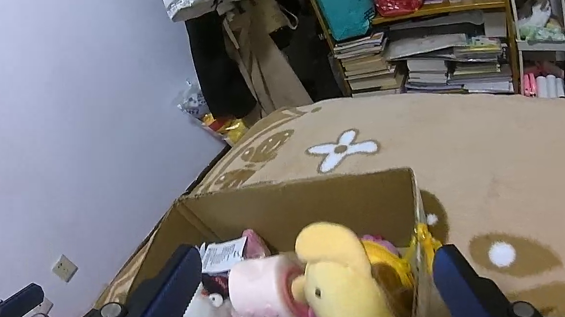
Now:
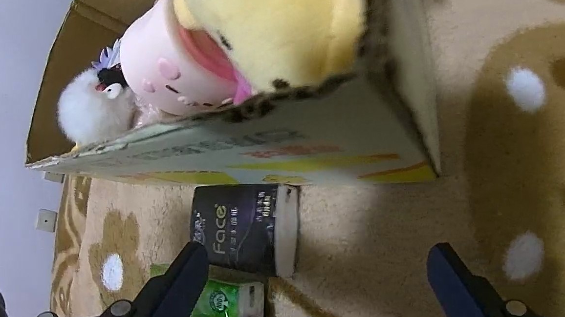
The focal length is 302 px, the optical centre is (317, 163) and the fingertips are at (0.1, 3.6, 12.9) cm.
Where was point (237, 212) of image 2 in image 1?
out of view
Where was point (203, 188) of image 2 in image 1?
out of view
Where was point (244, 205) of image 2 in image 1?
out of view
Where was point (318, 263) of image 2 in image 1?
out of view
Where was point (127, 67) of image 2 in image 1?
[236, 296]
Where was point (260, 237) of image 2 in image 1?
out of view
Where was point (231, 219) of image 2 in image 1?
out of view
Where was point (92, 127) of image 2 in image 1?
out of view
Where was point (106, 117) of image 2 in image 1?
out of view
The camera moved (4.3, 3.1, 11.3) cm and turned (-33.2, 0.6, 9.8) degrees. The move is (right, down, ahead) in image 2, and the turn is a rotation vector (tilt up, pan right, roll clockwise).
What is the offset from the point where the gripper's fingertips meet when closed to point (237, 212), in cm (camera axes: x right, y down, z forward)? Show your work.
Same point in image 1: out of view, so can't triangulate
Depth by eye ≈ 15.1 cm
Right of the camera ≈ -4.2 cm
Down from the camera ≈ 2.6 cm
Offset = (right, down, depth) - fingertips = (-4.2, 2.6, 15.1) - (0.1, 3.6, 12.9) = (-4.3, -1.0, 2.2) cm
Would closing now pinch that exact spot? no
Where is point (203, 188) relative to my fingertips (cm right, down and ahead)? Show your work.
Same point in image 1: out of view, so can't triangulate
Depth by eye ≈ 16.8 cm
Right of the camera ≈ -6.7 cm
Down from the camera ≈ 1.5 cm
Offset = (right, down, depth) - fingertips = (-6.7, 1.5, 16.8) - (0.1, 3.6, 12.9) = (-6.8, -2.1, 3.9) cm
Would closing now pinch that exact spot? no
